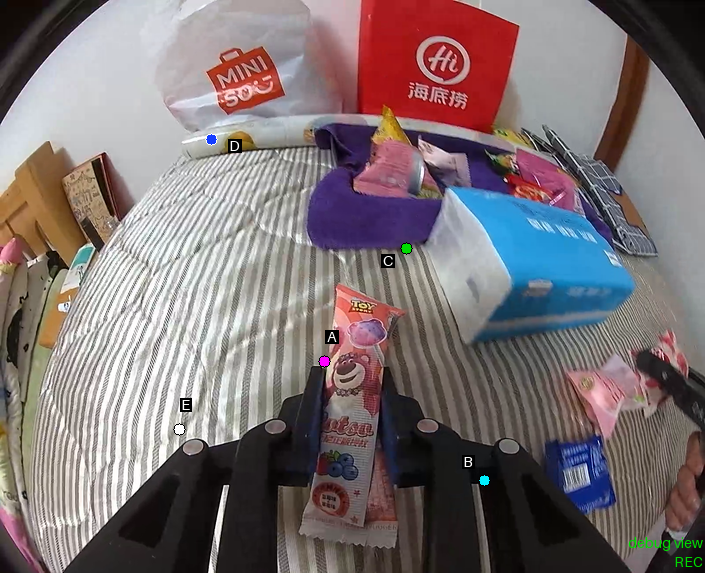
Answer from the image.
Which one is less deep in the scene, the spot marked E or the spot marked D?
The spot marked E.
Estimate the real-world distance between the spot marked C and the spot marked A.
11 cm.
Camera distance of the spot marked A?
13 cm.
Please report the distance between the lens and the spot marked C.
19 cm.
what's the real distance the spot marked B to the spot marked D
41 cm.
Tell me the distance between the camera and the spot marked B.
6 cm.
